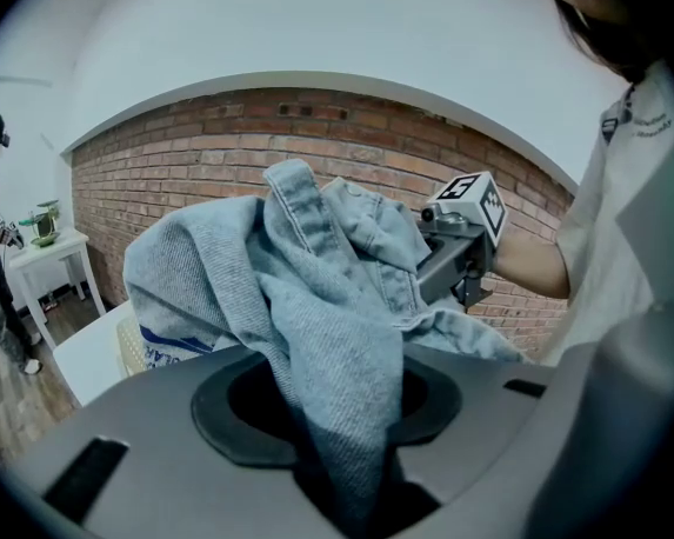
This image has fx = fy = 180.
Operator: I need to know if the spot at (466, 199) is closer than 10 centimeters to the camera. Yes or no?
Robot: no
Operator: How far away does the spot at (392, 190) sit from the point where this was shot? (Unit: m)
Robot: approximately 0.516 meters
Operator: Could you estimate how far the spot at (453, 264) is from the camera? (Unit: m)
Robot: approximately 0.153 meters
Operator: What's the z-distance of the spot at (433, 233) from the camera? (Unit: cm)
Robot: approximately 20.5 centimeters
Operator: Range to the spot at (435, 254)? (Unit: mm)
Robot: approximately 163 millimeters
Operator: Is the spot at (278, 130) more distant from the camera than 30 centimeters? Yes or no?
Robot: yes
